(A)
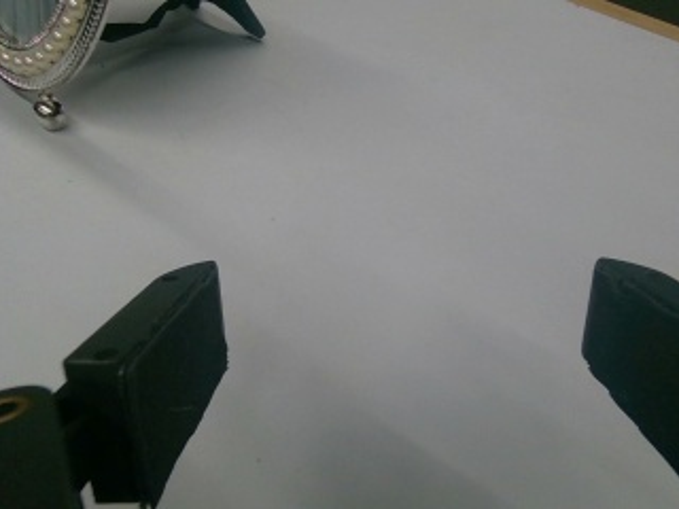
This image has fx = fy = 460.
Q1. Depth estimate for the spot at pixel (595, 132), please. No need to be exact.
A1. Approximately 25 centimetres

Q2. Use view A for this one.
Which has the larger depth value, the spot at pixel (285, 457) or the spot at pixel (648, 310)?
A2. The spot at pixel (285, 457)

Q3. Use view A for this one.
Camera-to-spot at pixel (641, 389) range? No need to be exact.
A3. Approximately 8 centimetres

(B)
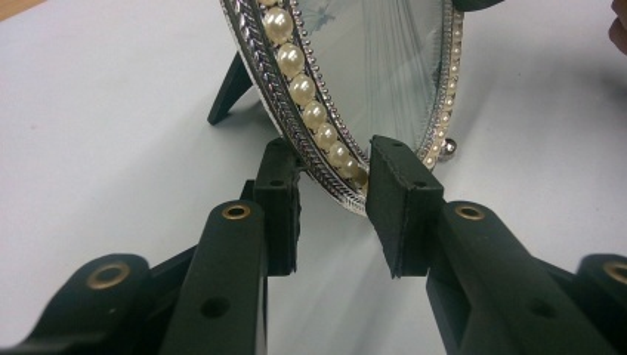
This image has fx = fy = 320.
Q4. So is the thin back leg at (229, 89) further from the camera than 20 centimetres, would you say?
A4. Nope

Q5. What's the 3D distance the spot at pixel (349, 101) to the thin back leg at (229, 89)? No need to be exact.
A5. Approximately 9 centimetres

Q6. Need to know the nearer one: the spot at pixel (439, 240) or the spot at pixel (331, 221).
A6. The spot at pixel (439, 240)

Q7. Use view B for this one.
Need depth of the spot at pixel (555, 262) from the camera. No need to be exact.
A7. Approximately 14 centimetres

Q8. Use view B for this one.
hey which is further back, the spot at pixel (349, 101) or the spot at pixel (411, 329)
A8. The spot at pixel (411, 329)

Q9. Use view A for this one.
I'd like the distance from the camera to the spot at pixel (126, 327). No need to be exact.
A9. Approximately 7 centimetres

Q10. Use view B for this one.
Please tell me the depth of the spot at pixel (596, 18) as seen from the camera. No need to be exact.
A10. Approximately 26 centimetres

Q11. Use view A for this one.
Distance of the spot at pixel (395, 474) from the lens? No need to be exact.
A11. Approximately 13 centimetres

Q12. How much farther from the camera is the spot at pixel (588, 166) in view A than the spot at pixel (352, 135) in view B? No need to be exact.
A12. 12 centimetres

